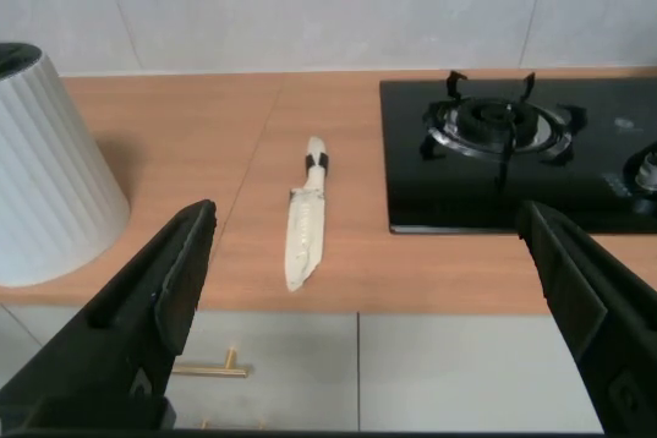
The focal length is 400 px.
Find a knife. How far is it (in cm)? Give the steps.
Position in the image: (306, 214)
Endpoints: (288, 212), (325, 214)
Span in the image = sqrt((325 - 288)^2 + (214 - 212)^2) = 37 px
Real span: about 4.3 cm
Distance from the camera = focal length * real span / span in the image = 400 * 4.3 / 37 = 46.5 cm
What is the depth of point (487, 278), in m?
0.41
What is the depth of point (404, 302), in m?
0.40
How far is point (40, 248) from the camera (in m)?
0.40
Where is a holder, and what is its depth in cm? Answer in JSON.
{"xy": [23, 159], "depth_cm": 35.9}
